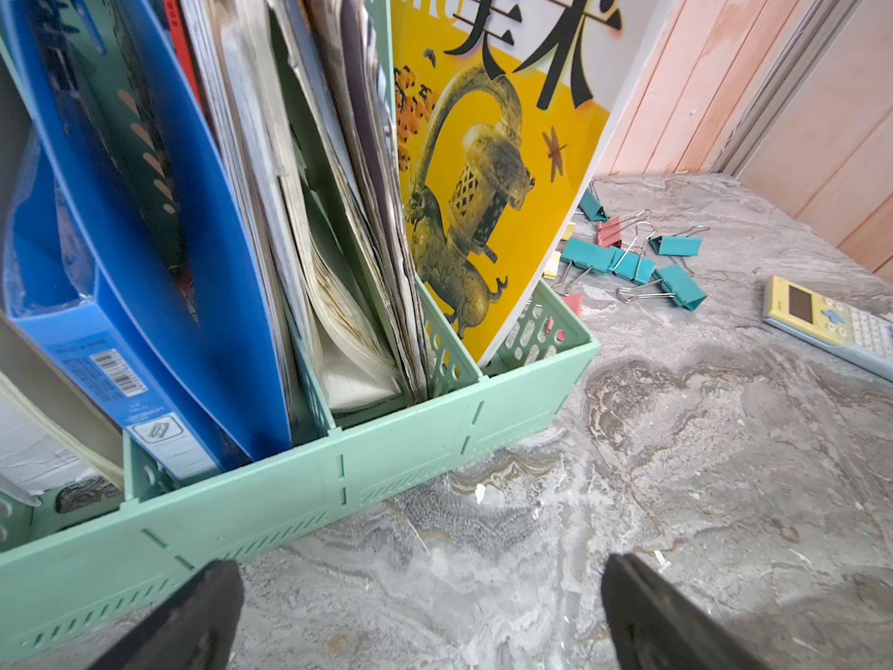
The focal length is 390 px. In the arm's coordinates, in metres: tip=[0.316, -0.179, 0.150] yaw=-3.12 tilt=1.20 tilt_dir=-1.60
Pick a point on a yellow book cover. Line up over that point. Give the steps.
Yellow book cover: pixel (509, 75)
Going straight down, the gripper lands at: (392, 648)
Gap right in the picture ≈ 0.045 m
Gap up in the picture ≈ 0.219 m
Picture right, in the arm's axes = (cos(yaw), sin(yaw)) = (cos(-3.12), sin(-3.12)) = (-1.000, -0.022)
Picture up, in the arm's axes = (-sin(yaw), cos(yaw)) = (0.022, -1.000)
Move = gap right × picture right + gap up × picture up = 0.045 × (-1.000, -0.022) + 0.219 × (0.022, -1.000) = (-0.040, -0.220) m
Goal = tip + move = (0.316, -0.179) + (-0.040, -0.220) = (0.276, -0.399) m
Length of the move = √((-0.040)² + (-0.220)²) = 0.224 m
Lined up before the move (within 0.02 m)? 0.224 ≥ 0.02, so no
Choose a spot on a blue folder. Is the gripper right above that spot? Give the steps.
Blue folder: pixel (242, 397)
Going straight down, the gripper lands at: (392, 648)
Gap right in the picture ≈ -0.076 m
Gap up in the picture ≈ 0.077 m
Picture right, in the arm's axes = (cos(yaw), sin(yaw)) = (cos(-3.12), sin(-3.12)) = (-1.000, -0.022)
Picture up, in the arm's axes = (-sin(yaw), cos(yaw)) = (0.022, -1.000)
Move = gap right × picture right + gap up × picture up = -0.076 × (-1.000, -0.022) + 0.077 × (0.022, -1.000) = (0.078, -0.075) m
Goal = tip + move = (0.316, -0.179) + (0.078, -0.075) = (0.394, -0.254) m
Length of the move = √(0.078² + (-0.075)²) = 0.108 m
Lined up (within 0.02 m)? 0.108 ≥ 0.02, so no
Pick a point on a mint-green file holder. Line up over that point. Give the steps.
Mint-green file holder: pixel (74, 576)
Going straight down, the gripper lands at: (392, 648)
Gap right in the picture ≈ -0.130 m
Gap up in the picture ≈ 0.014 m
Picture right, in the arm's axes = (cos(yaw), sin(yaw)) = (cos(-3.12), sin(-3.12)) = (-1.000, -0.022)
Picture up, in the arm's axes = (-sin(yaw), cos(yaw)) = (0.022, -1.000)
Move = gap right × picture right + gap up × picture up = -0.130 × (-1.000, -0.022) + 0.014 × (0.022, -1.000) = (0.130, -0.011) m
Goal = tip + move = (0.316, -0.179) + (0.130, -0.011) = (0.446, -0.190) m
Length of the move = √(0.130² + (-0.011)²) = 0.130 m
Lined up before the move (within 0.02 m)? 0.130 ≥ 0.02, so no
